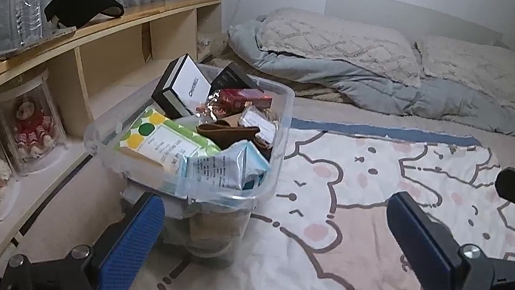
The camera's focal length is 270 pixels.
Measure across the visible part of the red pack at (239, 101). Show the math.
Physical span ≈ 10.3 cm
Edge pixels: (218, 101), (271, 101)
Apparent span = 271 - 218 = 53 px
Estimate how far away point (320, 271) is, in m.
0.38
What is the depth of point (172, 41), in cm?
115.5
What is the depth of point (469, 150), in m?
0.68
